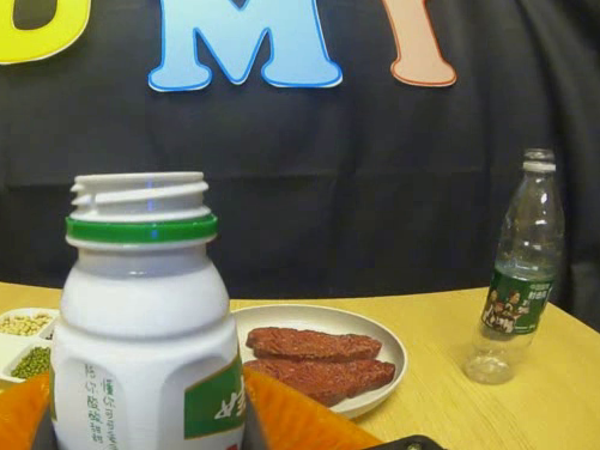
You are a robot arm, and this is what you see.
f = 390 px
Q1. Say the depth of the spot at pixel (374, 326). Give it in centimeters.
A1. about 39.0 centimeters

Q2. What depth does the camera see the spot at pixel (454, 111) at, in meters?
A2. about 0.719 meters

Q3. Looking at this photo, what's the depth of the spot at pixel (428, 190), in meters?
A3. about 0.725 meters

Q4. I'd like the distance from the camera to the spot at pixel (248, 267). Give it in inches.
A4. about 26.6 inches

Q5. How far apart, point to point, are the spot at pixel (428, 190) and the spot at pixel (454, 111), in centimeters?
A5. about 19.0 centimeters

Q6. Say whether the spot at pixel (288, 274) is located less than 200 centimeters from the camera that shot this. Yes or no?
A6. yes

